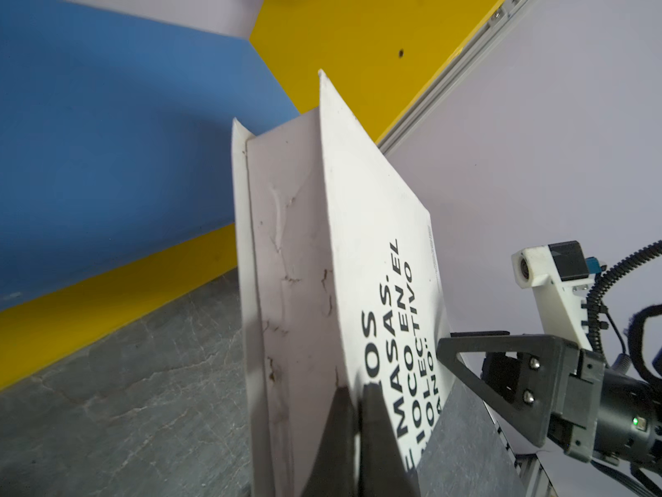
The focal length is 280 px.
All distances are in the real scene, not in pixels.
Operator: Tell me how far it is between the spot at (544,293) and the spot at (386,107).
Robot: 21.8 cm
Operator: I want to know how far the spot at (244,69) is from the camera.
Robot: 32.1 cm
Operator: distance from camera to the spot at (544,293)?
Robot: 22.3 cm
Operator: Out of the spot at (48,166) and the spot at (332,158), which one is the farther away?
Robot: the spot at (48,166)
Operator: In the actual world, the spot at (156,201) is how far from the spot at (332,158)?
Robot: 14.7 cm
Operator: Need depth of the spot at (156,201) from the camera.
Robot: 19.7 cm
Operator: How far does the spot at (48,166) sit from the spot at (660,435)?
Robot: 41.0 cm
